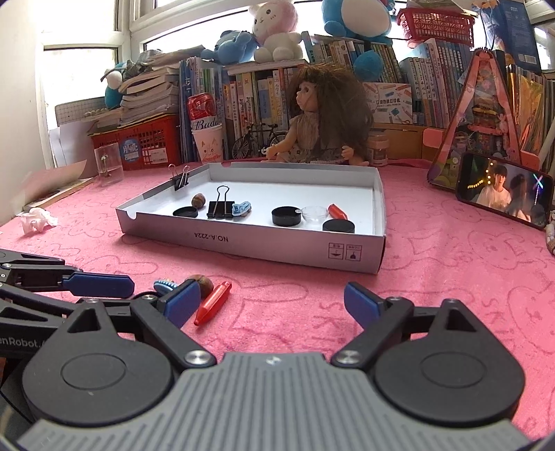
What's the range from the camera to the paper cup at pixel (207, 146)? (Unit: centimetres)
59.4 centimetres
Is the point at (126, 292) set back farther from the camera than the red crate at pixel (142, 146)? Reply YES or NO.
NO
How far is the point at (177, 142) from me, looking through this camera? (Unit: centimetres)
67.0 centimetres
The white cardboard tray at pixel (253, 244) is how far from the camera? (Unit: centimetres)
22.3 centimetres
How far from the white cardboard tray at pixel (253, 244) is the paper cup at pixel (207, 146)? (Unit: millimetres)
445 millimetres
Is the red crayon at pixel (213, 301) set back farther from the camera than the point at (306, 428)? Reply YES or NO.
YES
